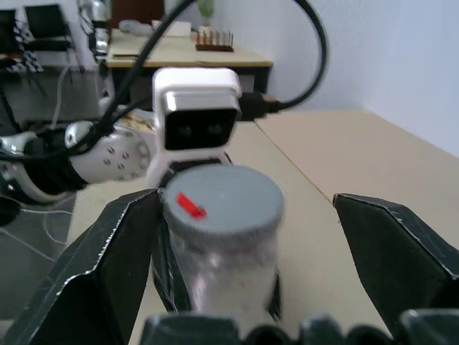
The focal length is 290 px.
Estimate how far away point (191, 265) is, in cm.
10.1
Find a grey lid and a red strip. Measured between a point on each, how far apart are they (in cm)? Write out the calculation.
Grey lid: at (241, 200), depth ≈ 10.3 cm
Red strip: at (196, 212), depth ≈ 9.7 cm
Difference in the image plane ≈ 1.6 cm
Depth difference = 10.3 − 9.7 = 0.6 cm
Distance = √(difference in the image plane² + depth difference²) = √(1.6² + 0.6²) = 1.7 cm
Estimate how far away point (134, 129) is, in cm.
24.0
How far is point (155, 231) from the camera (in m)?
0.096
